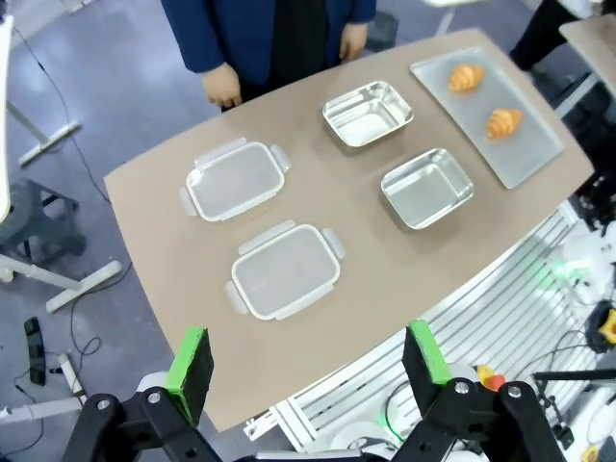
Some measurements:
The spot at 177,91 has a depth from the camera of 1.83 m.
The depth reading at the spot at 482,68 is 0.82 m.
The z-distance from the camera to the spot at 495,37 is 2.15 m.
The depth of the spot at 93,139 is 1.72 m.
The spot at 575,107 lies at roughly 1.99 m from the camera.
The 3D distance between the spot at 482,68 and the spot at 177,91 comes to 1.66 m.
